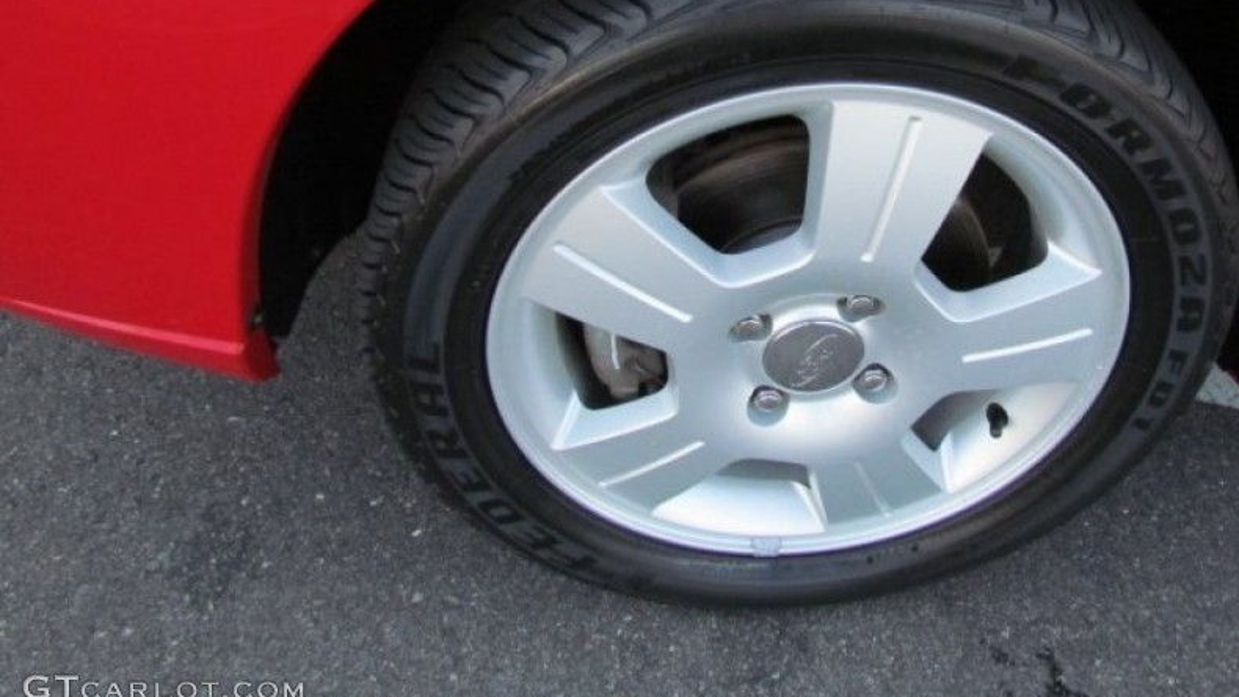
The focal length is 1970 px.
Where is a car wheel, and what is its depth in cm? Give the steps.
Pixel: (797, 244)
Opposite edges: (370, 306), (1230, 181)
Size in the image = sqrt((1230 - 370)**2 + (306 - 181)**2) = 869 px
Actual size ~ 57.1 cm
Distance = focal length * actual size / size in the image = 1970 * 57.1 / 869 = 129.4 cm
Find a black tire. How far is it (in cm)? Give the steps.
Pixel: (733, 43)
Opposite edges: (369, 231), (1203, 112)
Size in the image = sqrt((1203 - 369)**2 + (231 - 112)**2) = 842 px
Actual size ~ 52.3 cm
Distance = focal length * actual size / size in the image = 1970 * 52.3 / 842 = 122.4 cm
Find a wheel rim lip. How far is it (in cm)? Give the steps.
Pixel: (730, 113)
Opposite edges: (490, 377), (1120, 240)
Size in the image = sqrt((1120 - 490)**2 + (377 - 240)**2) = 645 px
Actual size ~ 42.9 cm
Distance = focal length * actual size / size in the image = 1970 * 42.9 / 645 = 131.0 cm
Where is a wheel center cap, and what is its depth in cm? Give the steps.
Pixel: (813, 355)
Opposite edges: (764, 364), (861, 347)
Size in the image = sqrt((861 - 764)**2 + (364 - 347)**2) = 98 px
Actual size ~ 6.8 cm
Distance = focal length * actual size / size in the image = 1970 * 6.8 / 98 = 136.7 cm
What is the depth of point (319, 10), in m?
1.15
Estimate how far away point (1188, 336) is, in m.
1.35
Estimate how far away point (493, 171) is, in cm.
120.8
